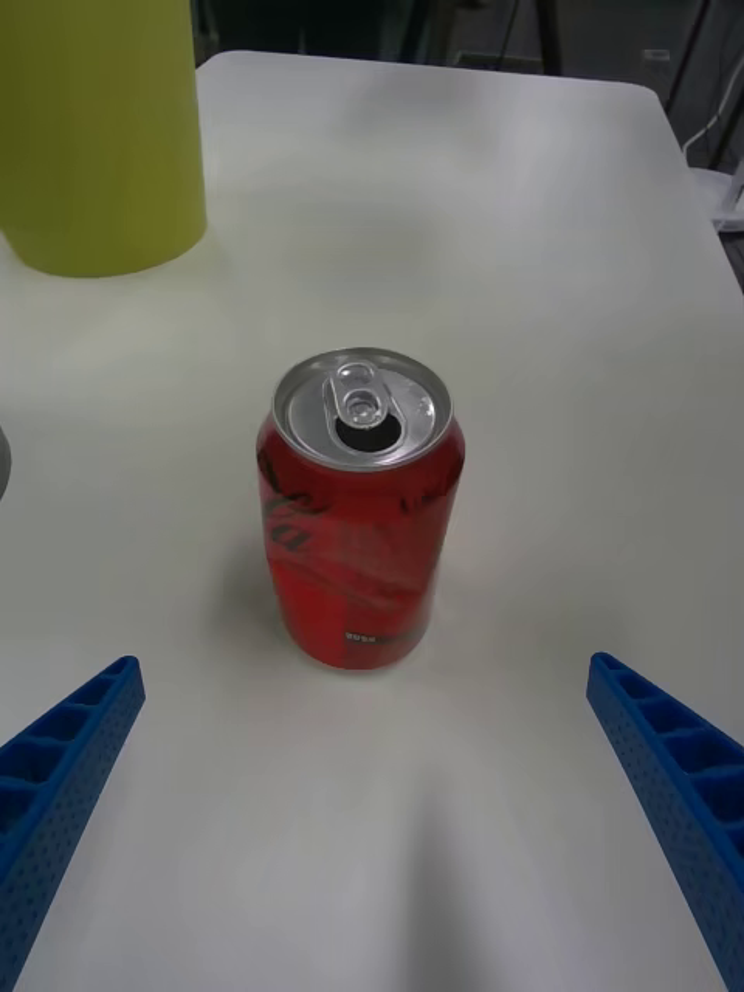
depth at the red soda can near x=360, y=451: 17.5 cm
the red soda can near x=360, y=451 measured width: 6.0 cm
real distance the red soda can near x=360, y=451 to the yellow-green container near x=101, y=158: 35.2 cm
